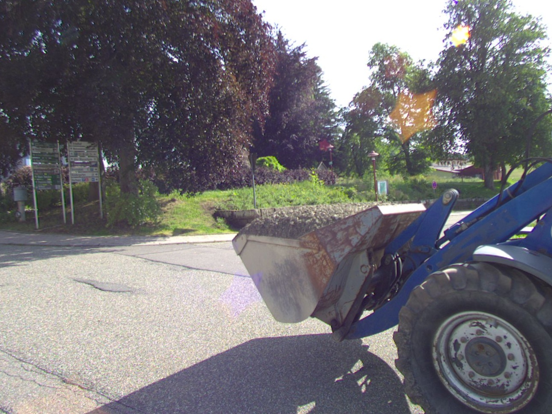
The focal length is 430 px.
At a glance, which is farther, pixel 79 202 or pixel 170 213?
pixel 79 202

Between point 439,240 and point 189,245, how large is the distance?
9.26 metres

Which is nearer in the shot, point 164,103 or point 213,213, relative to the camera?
point 164,103

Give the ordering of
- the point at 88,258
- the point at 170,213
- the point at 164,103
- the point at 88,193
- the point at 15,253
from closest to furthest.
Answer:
1. the point at 88,258
2. the point at 15,253
3. the point at 164,103
4. the point at 170,213
5. the point at 88,193

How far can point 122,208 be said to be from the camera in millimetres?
13734

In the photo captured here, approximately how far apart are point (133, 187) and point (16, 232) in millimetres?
4400

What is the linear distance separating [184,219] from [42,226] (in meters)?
4.59

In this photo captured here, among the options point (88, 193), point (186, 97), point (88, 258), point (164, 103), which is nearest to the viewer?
point (88, 258)

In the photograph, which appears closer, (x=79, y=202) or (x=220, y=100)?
(x=220, y=100)

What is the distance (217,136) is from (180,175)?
2.46m

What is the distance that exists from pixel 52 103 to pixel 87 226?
5.03m

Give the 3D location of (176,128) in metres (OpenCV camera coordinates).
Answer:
(-3.18, -2.43, 13.50)

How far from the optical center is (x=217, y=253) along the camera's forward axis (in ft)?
32.5

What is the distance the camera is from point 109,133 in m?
11.4

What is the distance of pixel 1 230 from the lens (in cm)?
1347

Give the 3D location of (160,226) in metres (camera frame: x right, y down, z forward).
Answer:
(-3.87, 0.62, 14.39)

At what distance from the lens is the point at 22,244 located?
11266 millimetres

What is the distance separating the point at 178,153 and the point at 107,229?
10.6ft

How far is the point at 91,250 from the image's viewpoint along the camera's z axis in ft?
34.3

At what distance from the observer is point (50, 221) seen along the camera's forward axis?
14691mm

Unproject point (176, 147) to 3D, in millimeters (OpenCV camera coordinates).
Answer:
(-3282, -1920, 14005)

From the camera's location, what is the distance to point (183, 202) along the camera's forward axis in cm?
1741

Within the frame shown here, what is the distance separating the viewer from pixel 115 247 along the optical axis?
1130cm
